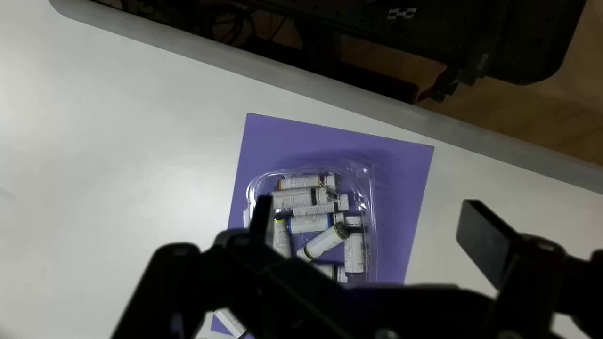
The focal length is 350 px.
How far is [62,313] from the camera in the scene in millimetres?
547

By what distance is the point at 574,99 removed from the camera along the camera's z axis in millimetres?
1332

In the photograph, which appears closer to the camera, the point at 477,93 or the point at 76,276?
the point at 76,276

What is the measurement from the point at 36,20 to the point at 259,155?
389 mm

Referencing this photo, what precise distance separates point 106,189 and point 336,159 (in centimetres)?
34.7

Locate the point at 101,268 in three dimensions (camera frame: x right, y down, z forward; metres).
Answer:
(-0.311, 0.149, 0.532)

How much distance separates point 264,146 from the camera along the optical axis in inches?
19.24

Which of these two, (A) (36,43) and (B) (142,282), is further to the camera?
(A) (36,43)

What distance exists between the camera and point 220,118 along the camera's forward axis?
1.617 ft

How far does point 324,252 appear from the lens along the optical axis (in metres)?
0.46

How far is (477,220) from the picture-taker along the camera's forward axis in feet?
0.47

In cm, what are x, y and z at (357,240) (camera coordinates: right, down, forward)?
(7.1, 9.1, 45.3)

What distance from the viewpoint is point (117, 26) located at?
0.50 meters

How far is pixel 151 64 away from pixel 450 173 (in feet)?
1.46

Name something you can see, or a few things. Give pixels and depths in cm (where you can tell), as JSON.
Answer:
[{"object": "clear plastic tray", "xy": [369, 189]}, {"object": "purple mat", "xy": [404, 178], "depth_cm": 47.0}]

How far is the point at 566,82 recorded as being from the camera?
1.33 meters

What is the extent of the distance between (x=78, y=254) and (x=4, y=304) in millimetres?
162

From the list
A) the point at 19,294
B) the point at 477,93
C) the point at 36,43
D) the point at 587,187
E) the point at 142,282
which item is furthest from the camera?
the point at 477,93
